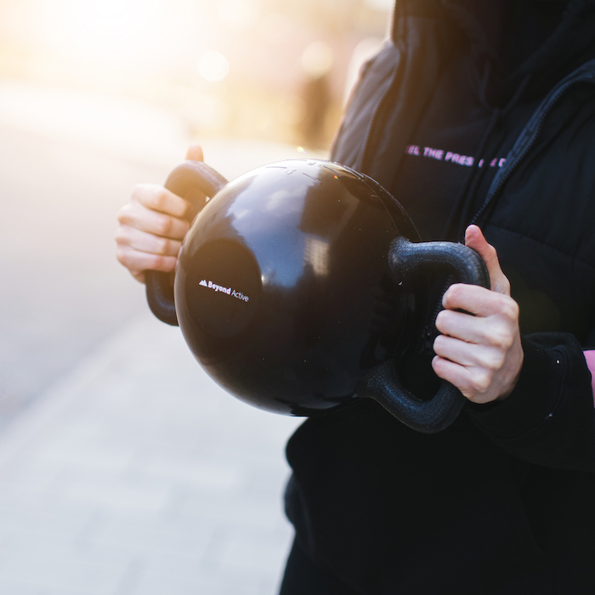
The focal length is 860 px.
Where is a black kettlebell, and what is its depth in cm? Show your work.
Pixel: (308, 289)
Edge pixels: (165, 184), (463, 399)
Size in the image = sqrt((463 - 165)^2 + (399 - 184)^2) = 367 px
Real size ≈ 25.9 cm
Depth = focal length * real size / size in the image = 860 * 25.9 / 367 = 60.7 cm
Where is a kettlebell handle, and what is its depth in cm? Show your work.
Pixel: (386, 372)
Edge pixels: (410, 427), (439, 241)
Size in the image = sqrt((439 - 410)^2 + (427 - 241)^2) = 188 px
Real size ≈ 12.8 cm
Depth = focal length * real size / size in the image = 860 * 12.8 / 188 = 58.6 cm
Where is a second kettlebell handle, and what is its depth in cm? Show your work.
Pixel: (182, 189)
Edge pixels: (156, 316), (201, 161)
Size in the image = sqrt((201 - 156)^2 + (316 - 161)^2) = 161 px
Real size ≈ 13.8 cm
Depth = focal length * real size / size in the image = 860 * 13.8 / 161 = 73.7 cm
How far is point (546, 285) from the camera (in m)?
0.723
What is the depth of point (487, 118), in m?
0.804
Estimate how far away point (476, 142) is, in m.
0.803
